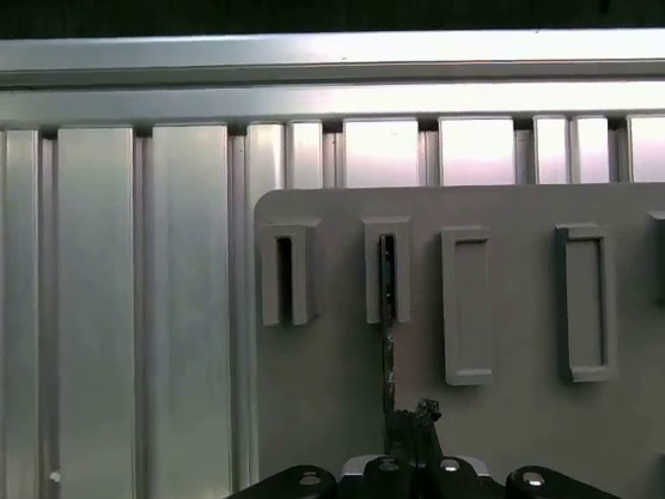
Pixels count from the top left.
Input: Compute the real length of the grey fixture block @ 586,283. Answer in centimetres.
Output: 5.8 centimetres.
Input: Work out how far the grey fixture block @ 586,283 is from the camera's viewpoint. Answer in centimetres.
Output: 17.9 centimetres.
